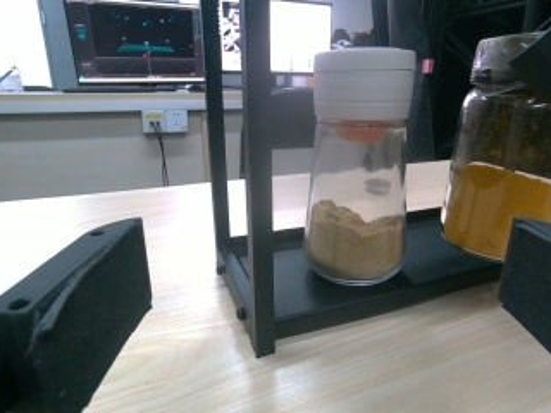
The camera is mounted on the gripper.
Suppose an object were set at the exact midpoint of the yellow spice jar at (517, 172) and the white-capped jar at (360, 162). Would it show up right of the yellow spice jar at (517, 172) in the image?
Options: no | yes
-> no
To shift a digital zoom from framing the yellow spice jar at (517, 172) to framing the white-capped jar at (360, 162), which horizontal direction must the view pan in the image, left or right?
Options: right | left
-> left
